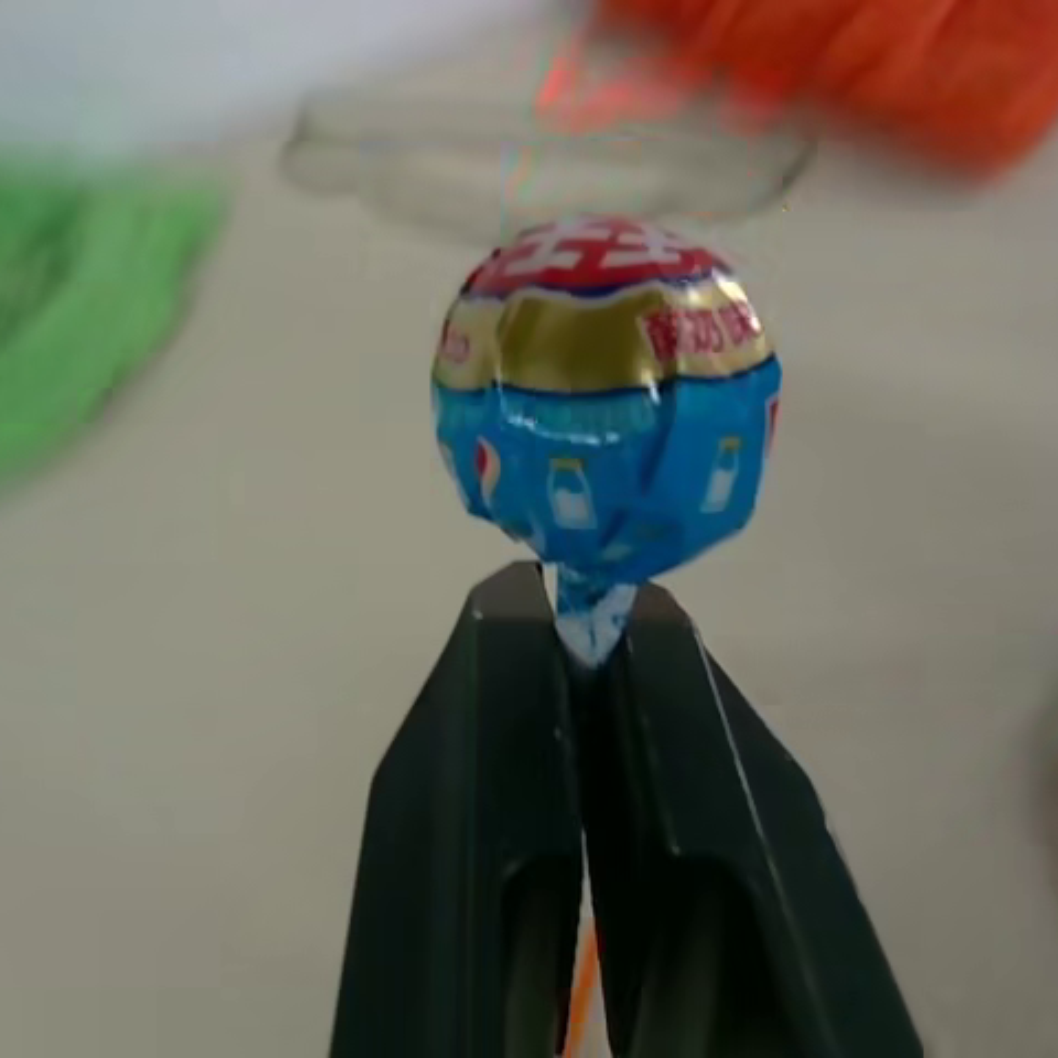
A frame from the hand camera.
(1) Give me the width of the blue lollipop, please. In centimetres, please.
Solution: 2.8 centimetres.
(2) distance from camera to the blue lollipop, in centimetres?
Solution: 6.5 centimetres.
